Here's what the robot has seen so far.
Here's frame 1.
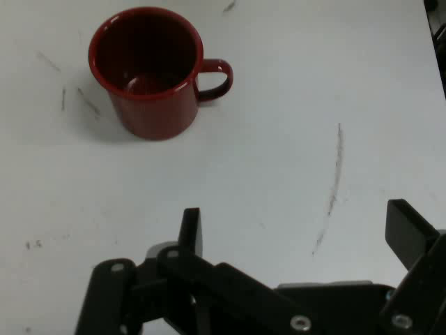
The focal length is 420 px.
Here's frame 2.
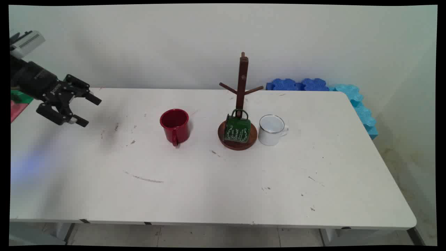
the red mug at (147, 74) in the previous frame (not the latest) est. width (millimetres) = 123
